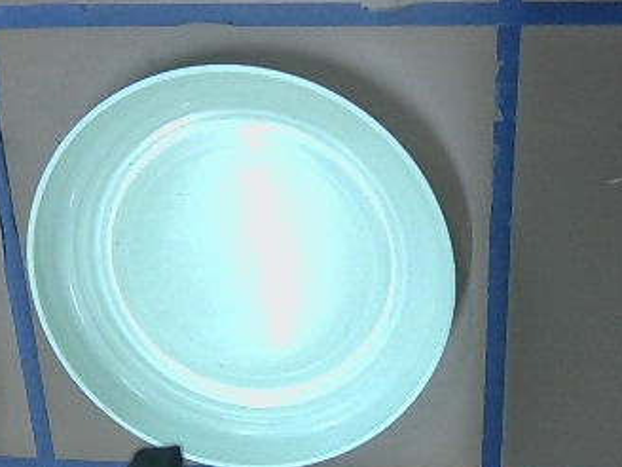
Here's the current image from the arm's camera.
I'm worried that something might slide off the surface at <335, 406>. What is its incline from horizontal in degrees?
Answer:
27°
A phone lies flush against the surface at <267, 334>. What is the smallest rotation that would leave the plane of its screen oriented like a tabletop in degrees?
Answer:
1°
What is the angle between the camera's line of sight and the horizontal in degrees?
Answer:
69°
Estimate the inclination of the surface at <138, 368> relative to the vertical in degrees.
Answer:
65°
